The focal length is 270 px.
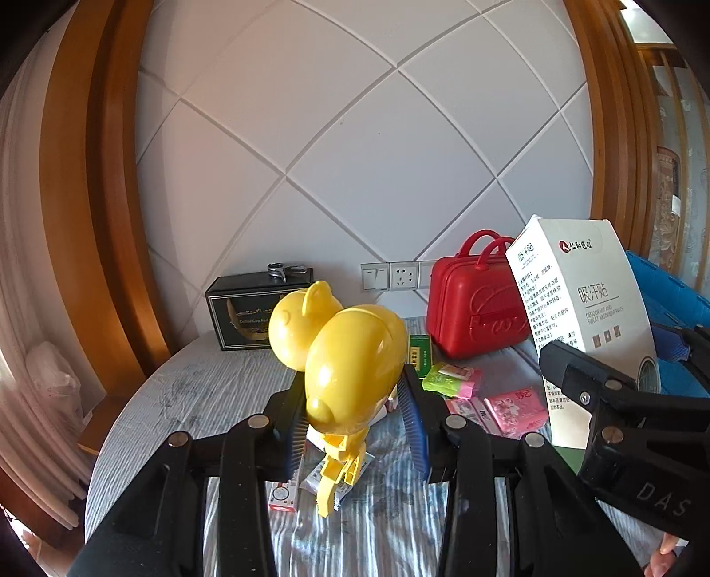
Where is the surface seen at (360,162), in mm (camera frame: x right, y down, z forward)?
(18, -350, 628)

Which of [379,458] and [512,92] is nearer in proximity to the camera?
[379,458]

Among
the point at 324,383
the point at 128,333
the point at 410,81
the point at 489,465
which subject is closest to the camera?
the point at 489,465

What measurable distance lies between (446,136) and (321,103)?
34.1 centimetres

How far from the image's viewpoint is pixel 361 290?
0.781 meters

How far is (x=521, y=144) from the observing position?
61.6cm

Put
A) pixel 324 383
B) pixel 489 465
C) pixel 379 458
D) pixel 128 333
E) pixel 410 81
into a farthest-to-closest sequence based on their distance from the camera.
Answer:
pixel 128 333
pixel 410 81
pixel 379 458
pixel 324 383
pixel 489 465

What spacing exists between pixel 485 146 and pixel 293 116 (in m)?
0.528

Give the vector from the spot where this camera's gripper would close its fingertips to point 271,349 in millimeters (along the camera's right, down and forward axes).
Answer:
(-221, 97, 569)

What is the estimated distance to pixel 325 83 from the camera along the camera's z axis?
0.524 m

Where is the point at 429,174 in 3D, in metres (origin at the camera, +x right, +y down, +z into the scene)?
(0.202, -0.336, 0.653)

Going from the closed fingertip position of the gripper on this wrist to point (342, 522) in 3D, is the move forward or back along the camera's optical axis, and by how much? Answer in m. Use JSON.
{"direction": "forward", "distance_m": 0.170}

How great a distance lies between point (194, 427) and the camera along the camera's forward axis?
44.8 centimetres

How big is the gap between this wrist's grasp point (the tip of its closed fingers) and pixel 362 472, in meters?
0.345

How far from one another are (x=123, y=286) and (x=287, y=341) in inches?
31.61

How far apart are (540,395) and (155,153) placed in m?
1.164

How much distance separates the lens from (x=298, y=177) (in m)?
0.630

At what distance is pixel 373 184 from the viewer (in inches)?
25.83

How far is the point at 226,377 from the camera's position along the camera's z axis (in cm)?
59.4

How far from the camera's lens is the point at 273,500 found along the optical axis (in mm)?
312

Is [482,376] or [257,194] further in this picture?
[257,194]

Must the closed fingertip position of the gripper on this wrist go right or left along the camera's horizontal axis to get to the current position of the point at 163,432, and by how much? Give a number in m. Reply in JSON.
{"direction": "left", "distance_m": 0.402}

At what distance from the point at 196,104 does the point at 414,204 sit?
66.9 cm

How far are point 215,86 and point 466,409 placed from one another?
94.8cm

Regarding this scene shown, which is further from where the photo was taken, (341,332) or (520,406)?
(520,406)

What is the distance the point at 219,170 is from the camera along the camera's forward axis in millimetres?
591

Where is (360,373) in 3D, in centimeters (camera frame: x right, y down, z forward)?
(0.2, 2.2, 8.1)
